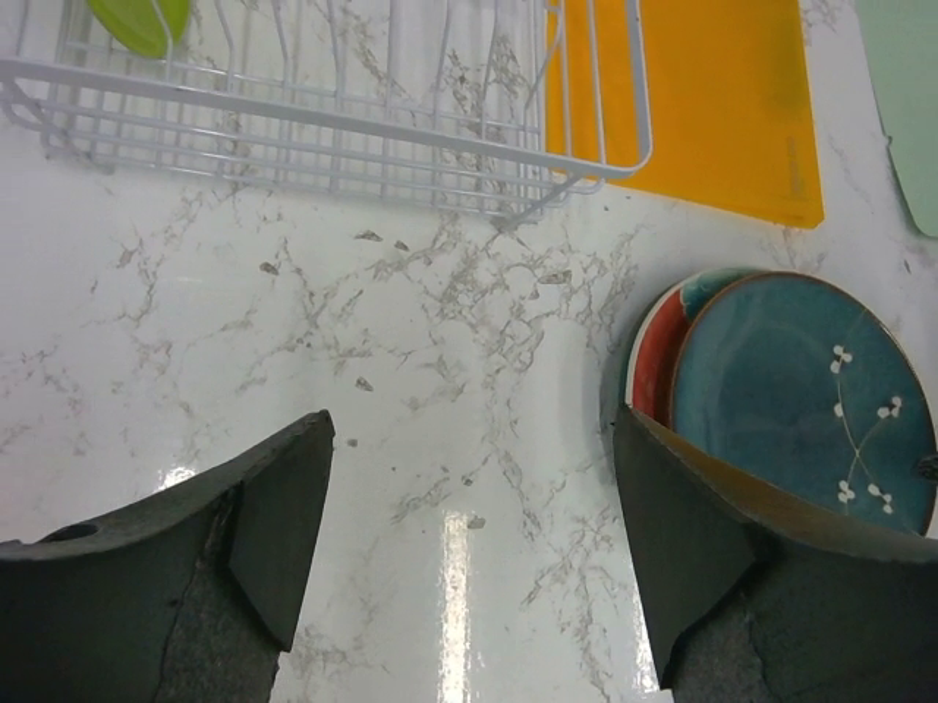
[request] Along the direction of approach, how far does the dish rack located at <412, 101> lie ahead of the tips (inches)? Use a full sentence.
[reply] To be level with the dish rack located at <412, 101>, the gripper must still advance 11.5 inches.
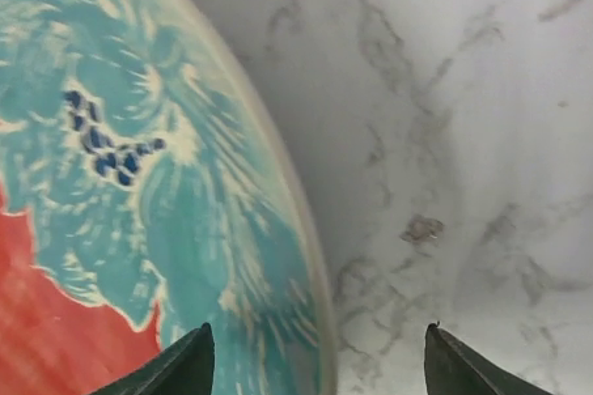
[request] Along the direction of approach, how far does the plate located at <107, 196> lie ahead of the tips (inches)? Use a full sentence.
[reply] To be level with the plate located at <107, 196>, the gripper must still advance 2.5 inches.
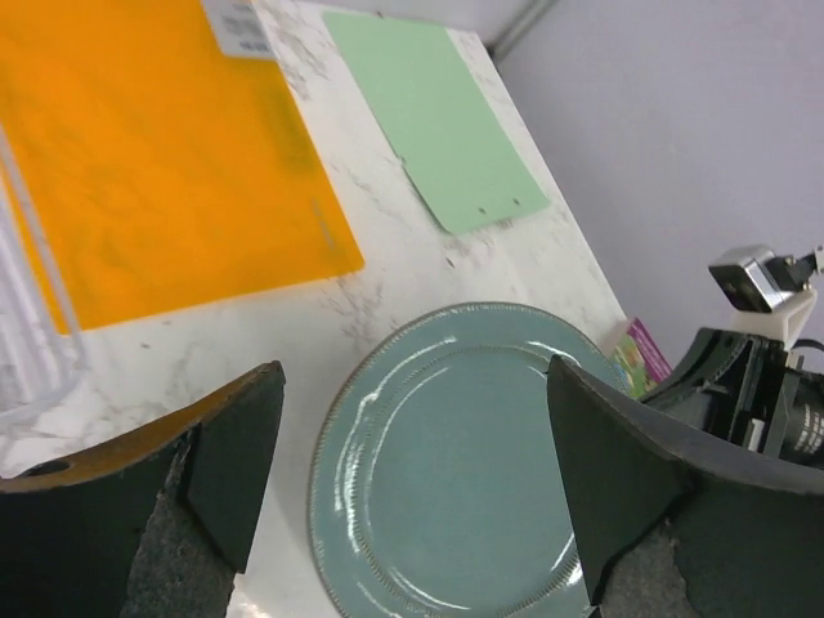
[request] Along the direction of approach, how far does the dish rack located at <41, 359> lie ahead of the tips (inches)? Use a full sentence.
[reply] To be level with the dish rack located at <41, 359>, the gripper must still advance 3.6 inches.
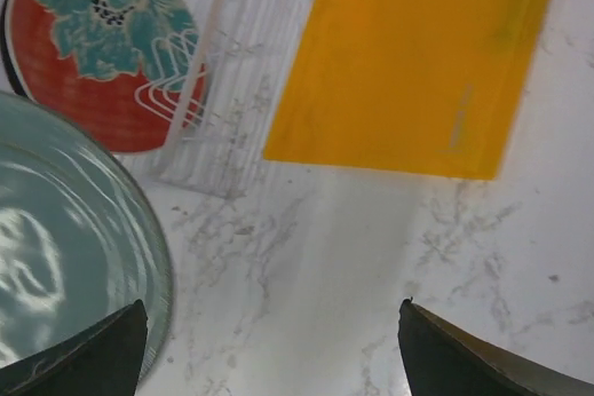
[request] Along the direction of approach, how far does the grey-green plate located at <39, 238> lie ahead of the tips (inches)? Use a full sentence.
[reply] To be level with the grey-green plate located at <39, 238>, the gripper must still advance 3.6 inches.
